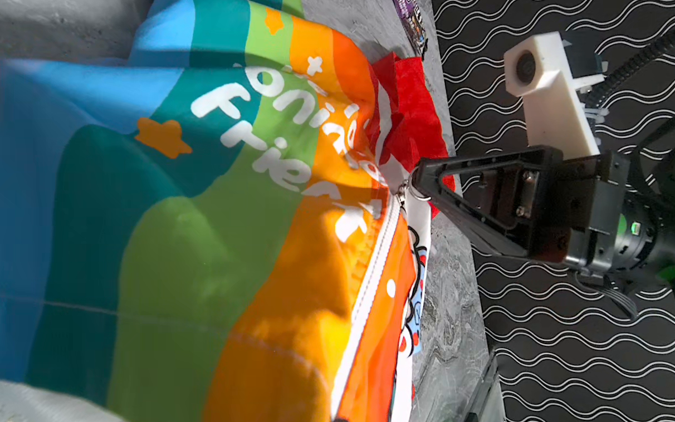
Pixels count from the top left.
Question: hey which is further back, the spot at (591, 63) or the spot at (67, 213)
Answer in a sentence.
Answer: I'd go with the spot at (591, 63).

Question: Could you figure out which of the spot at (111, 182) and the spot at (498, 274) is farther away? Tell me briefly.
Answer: The spot at (498, 274), by depth.

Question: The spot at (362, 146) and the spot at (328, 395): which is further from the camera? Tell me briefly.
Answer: The spot at (362, 146).

